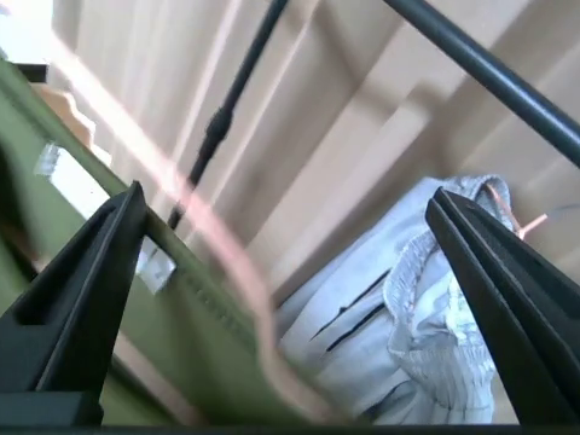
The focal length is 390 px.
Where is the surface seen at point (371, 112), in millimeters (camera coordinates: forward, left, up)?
(544, -112, 144)

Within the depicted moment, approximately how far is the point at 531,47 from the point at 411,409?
16.14 inches

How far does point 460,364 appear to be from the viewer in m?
0.287

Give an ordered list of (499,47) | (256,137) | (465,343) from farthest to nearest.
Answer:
(256,137) → (499,47) → (465,343)

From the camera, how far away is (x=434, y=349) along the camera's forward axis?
0.987ft

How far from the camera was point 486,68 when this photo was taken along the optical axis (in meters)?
0.332

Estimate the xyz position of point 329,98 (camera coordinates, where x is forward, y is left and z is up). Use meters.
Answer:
(0.577, -0.057, 0.175)

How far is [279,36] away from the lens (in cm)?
67.7

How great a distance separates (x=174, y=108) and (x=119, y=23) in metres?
0.232

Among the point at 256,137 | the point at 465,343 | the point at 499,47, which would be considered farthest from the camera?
the point at 256,137

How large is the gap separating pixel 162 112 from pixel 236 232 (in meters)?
0.353

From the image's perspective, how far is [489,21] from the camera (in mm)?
475

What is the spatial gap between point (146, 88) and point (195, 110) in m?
0.121

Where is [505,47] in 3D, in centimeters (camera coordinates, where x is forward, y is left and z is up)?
(47.4, -25.4, 20.1)

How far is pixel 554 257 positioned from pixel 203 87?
0.732 metres

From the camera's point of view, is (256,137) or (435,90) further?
(256,137)

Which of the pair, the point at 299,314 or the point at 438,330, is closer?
the point at 438,330

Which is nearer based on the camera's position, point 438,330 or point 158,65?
point 438,330

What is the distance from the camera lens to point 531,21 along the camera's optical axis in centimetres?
45.2

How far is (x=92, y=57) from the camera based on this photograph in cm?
96.6

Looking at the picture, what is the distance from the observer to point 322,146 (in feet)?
2.001

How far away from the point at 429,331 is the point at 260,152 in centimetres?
59.9

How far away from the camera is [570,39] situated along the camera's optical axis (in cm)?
42.5
